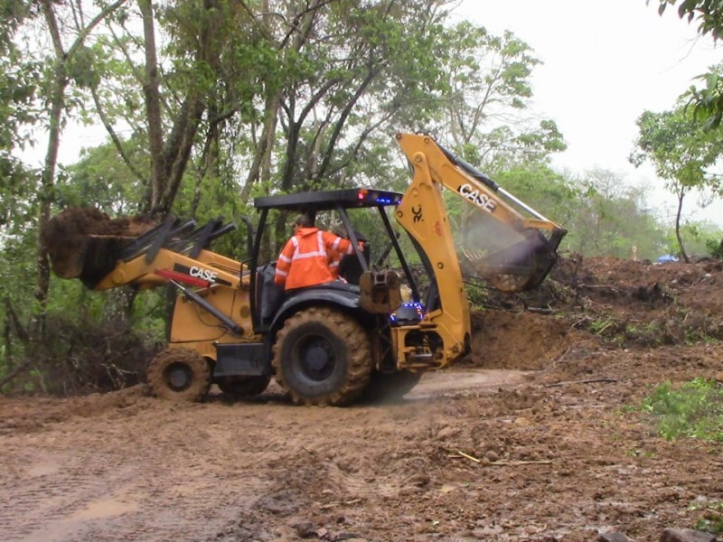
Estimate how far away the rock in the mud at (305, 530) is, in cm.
513.3
